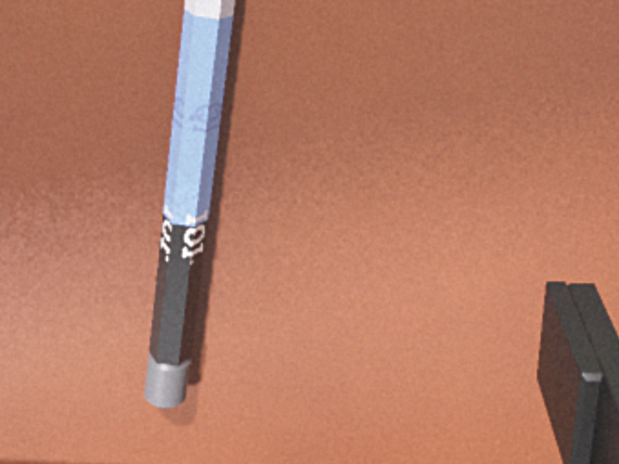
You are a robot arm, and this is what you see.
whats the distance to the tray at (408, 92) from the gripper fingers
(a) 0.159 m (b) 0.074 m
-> b
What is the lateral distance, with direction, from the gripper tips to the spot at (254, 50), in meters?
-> right 0.010 m
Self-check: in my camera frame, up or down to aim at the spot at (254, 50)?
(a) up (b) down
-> a
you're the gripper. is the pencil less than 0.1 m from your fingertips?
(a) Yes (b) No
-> a
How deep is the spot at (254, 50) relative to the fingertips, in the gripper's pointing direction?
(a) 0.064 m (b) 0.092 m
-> a
